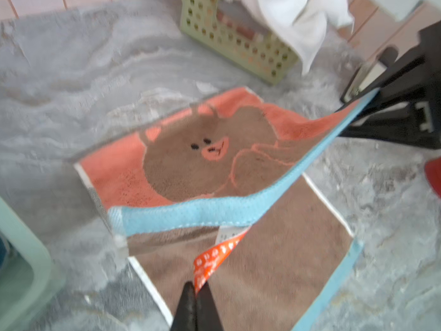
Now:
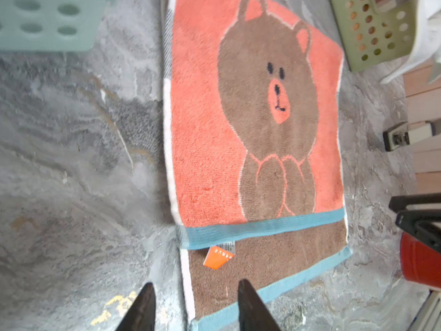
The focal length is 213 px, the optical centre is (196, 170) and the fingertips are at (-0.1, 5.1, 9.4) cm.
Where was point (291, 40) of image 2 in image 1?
[198, 118]
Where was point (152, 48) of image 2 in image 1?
[103, 236]
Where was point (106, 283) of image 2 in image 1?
out of view
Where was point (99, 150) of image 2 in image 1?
out of view
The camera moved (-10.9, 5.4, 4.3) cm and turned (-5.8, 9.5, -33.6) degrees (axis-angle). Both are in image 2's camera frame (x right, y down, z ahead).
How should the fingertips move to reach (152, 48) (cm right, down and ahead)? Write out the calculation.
In image 1: (103, 236)
Lens distortion: small
With the camera's turn undone = (103, 236) rotated by (5.8, -9.5, 33.6) degrees = (43, 142)
Parallax in x = 43 - 152 = -109 px
Pixels from centre = 43 - 196 = -153 px
Depth = (focal length * move right - pixels from centre * move ahead) / parallax = (213 * (-10.9) - (-153) * 4.3) / (-109) = (-2321.7 - (-657.9)) / (-109) = -1663.8 / (-109) = 15.3 cm
Right of the camera: about -3.1 cm
Down from the camera: about -8.3 cm
From the fingertips = (right, down, depth) - fingertips = (-3.1, -8.3, 15.3) - (-0.1, 5.1, 9.4) = (-3.0, -13.4, 5.9) cm
Is that point where the fingertips would close? no
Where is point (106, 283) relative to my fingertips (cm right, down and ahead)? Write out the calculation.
In image 1: out of view, so can't triangulate
Depth by eye: about 12.8 cm
Right of the camera: about -5.4 cm
Down from the camera: about 6.3 cm
From the fingertips = (right, down, depth) - fingertips = (-5.4, 6.3, 12.8) - (-0.1, 5.1, 9.4) = (-5.3, 1.2, 3.4) cm
Is that point where the fingertips would close? no
